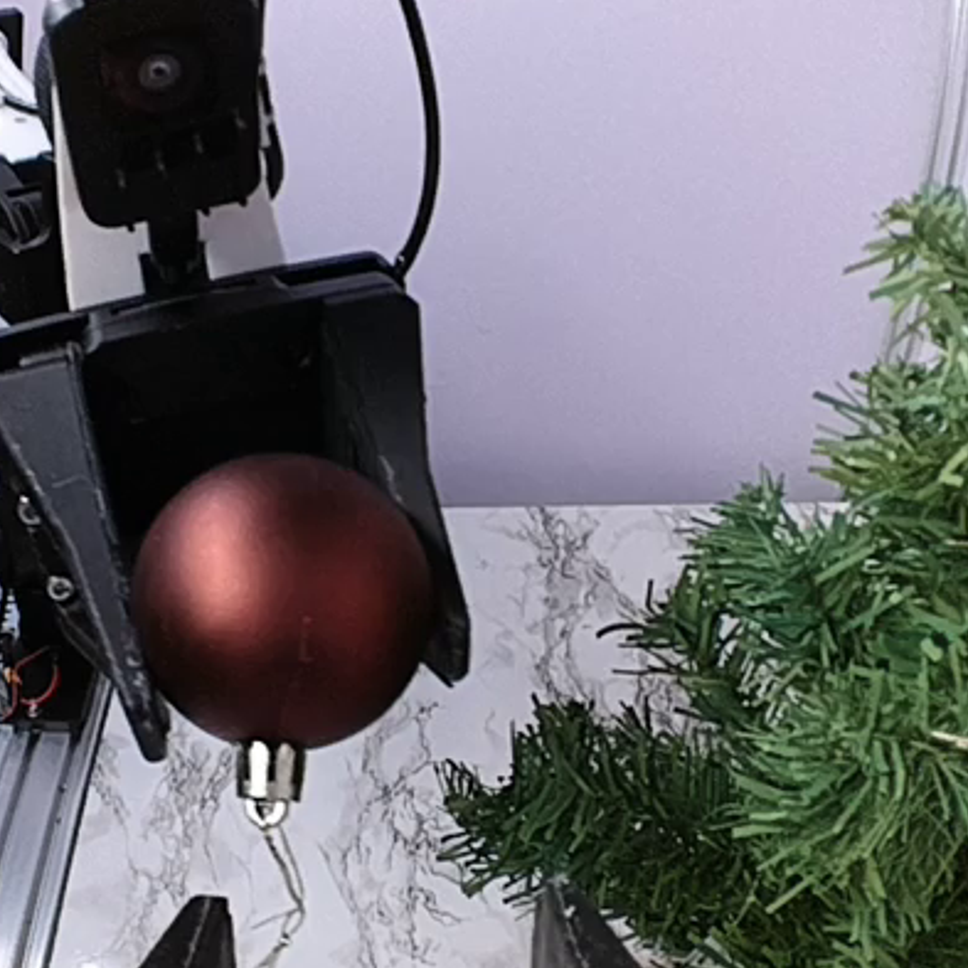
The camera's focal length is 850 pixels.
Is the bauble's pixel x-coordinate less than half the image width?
yes
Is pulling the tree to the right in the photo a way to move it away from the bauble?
yes
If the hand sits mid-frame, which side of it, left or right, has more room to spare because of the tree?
left
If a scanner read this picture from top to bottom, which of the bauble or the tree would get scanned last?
the tree
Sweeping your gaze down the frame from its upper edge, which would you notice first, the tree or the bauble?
the bauble
